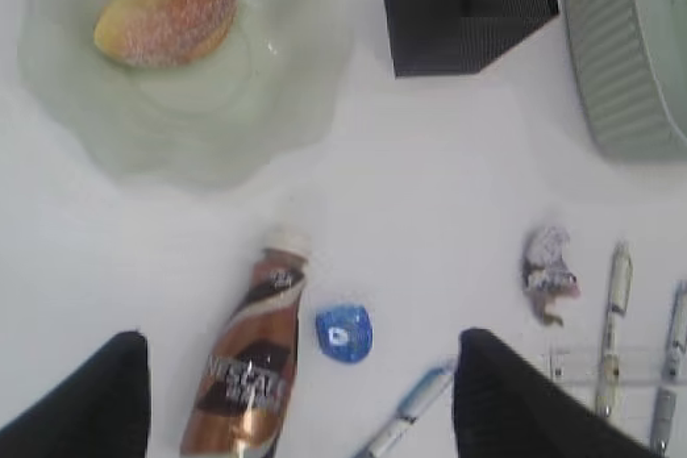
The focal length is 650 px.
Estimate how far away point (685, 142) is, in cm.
44.4
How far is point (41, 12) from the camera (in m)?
0.406
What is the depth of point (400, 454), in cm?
45.8
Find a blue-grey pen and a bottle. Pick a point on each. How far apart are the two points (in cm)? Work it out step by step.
Blue-grey pen: at (436, 382), depth ~ 46.4 cm
Bottle: at (230, 437), depth ~ 38.0 cm
Offset in the image plane ~ 13.9 cm
Depth offset = 46.4 - 38.0 = 8.4 cm
Straight-line distance = sqrt(offset in the image plane**2 + depth offset**2) = sqrt(13.9**2 + 8.4**2) = 16.2 cm
